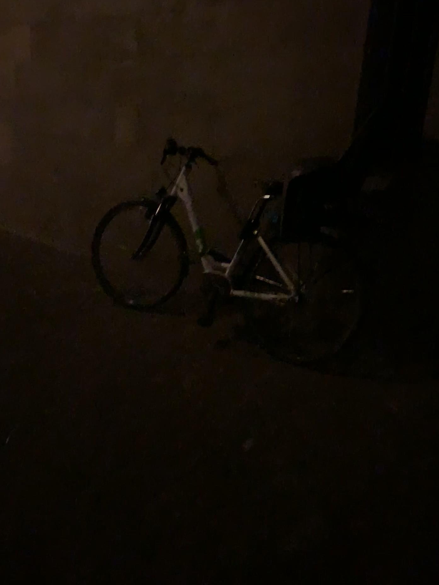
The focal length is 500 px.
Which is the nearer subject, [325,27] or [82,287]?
[325,27]

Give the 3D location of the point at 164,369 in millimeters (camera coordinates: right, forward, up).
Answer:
(-282, 2594, -397)

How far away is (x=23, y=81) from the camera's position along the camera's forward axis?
423 centimetres

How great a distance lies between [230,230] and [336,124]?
96 cm

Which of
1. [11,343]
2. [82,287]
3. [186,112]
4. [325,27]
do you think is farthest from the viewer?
[82,287]

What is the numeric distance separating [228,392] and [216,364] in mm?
264

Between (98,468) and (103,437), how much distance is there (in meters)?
0.18

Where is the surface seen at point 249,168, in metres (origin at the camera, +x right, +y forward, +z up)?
(0.19, 3.08, 0.76)

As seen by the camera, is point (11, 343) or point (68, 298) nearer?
point (11, 343)

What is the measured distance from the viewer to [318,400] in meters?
2.38

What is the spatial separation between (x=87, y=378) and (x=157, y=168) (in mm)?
1676

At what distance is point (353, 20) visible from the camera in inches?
99.2

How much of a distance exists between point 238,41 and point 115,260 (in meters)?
1.84

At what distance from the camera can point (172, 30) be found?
321 cm

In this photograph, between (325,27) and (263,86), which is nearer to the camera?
(325,27)

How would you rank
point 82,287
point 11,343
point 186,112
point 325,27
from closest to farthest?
1. point 325,27
2. point 11,343
3. point 186,112
4. point 82,287

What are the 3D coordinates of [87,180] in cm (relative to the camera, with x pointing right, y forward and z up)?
(-107, 403, 90)

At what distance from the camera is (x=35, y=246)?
4.44 metres

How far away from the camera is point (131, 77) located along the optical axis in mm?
3494

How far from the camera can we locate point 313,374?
260 centimetres

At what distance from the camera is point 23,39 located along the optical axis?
4.10 meters

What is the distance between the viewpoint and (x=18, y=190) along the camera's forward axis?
4.65m

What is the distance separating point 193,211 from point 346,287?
123 centimetres
